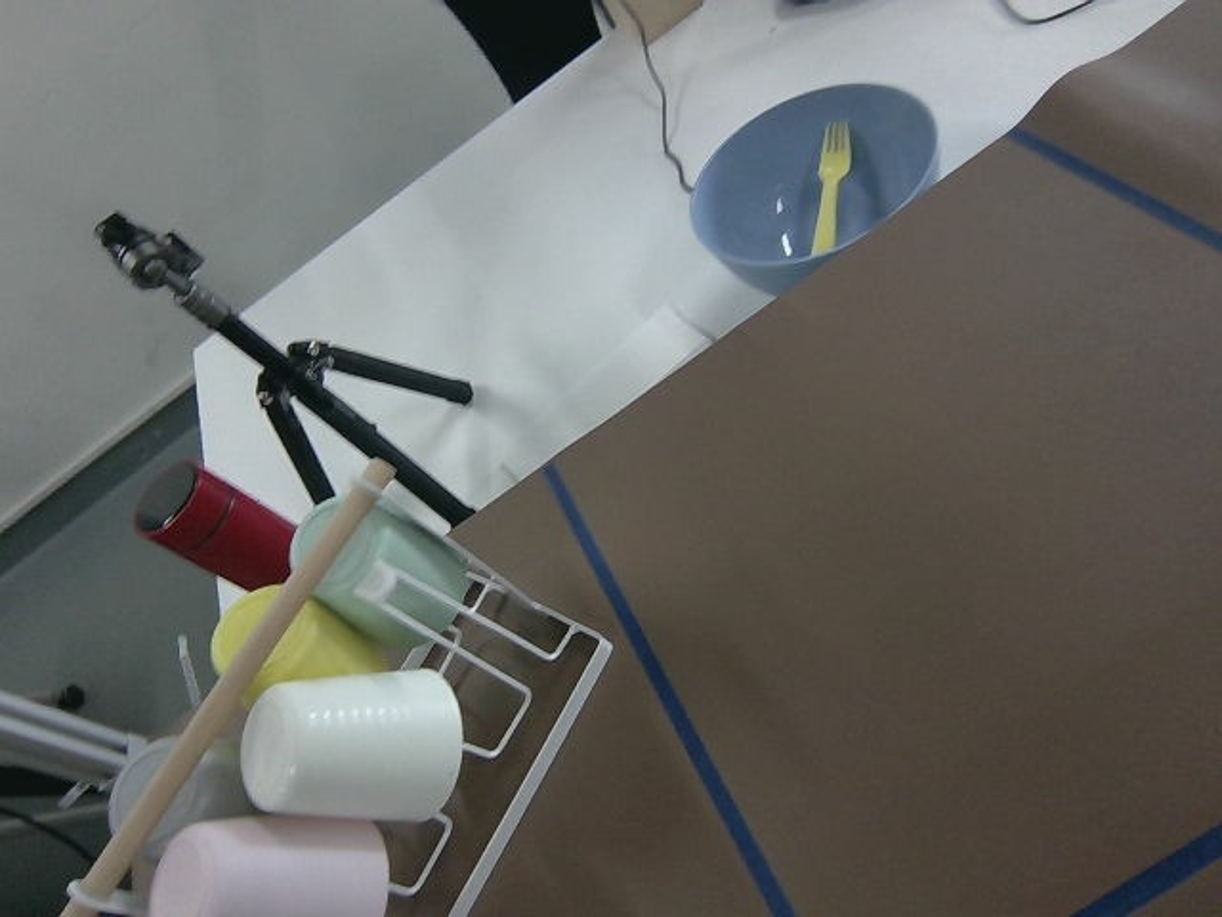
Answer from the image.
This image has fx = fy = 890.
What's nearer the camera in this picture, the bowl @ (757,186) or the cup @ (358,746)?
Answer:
The cup
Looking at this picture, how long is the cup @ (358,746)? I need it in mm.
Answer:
Approximately 101 mm
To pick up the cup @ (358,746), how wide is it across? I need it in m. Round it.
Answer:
Approximately 0.06 m
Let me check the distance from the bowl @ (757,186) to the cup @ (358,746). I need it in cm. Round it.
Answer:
Approximately 55 cm
